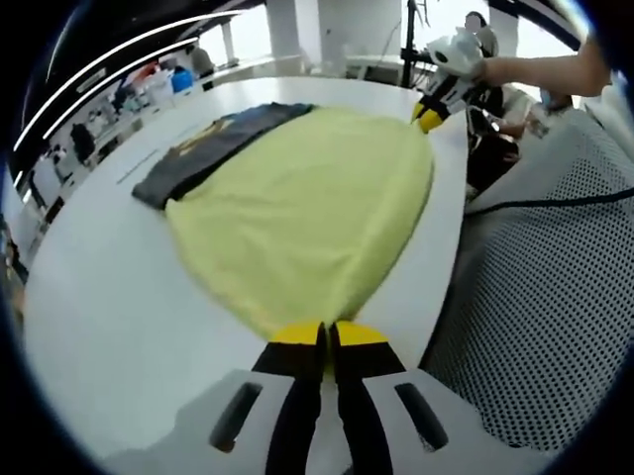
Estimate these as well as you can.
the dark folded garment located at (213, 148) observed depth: 279mm.
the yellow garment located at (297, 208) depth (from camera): 185mm.
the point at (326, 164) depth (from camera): 227mm.
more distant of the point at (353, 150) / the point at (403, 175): The point at (353, 150).
